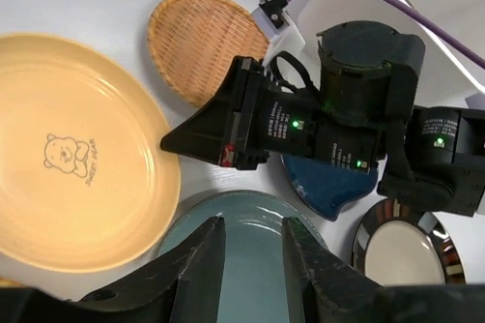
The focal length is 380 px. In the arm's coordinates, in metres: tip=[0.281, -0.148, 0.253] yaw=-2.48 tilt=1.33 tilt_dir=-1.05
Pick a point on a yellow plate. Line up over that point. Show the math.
Yellow plate: at (67, 186)
Going straight down, the gripper lands at: (131, 291)
Error right in the picture: about -0.069 m
Error up in the picture: about 0.088 m
Picture right, in the arm's axes = (cos(yaw), sin(yaw)) = (cos(-2.48), sin(-2.48)) = (-0.789, -0.614)
Picture up, in the arm's axes = (-sin(yaw), cos(yaw)) = (0.614, -0.789)
Move = error right * picture right + error up * picture up = -0.069 * (-0.789, -0.614) + 0.088 * (0.614, -0.789) = (0.108, -0.027) m
New position = tip + move = (0.281, -0.148) + (0.108, -0.027) = (0.389, -0.175) m
Length of the move = sqrt(0.108^2 + (-0.027)^2) = 0.111 m
Already lined up (within 0.02 m)? 0.111 >= 0.02, so no
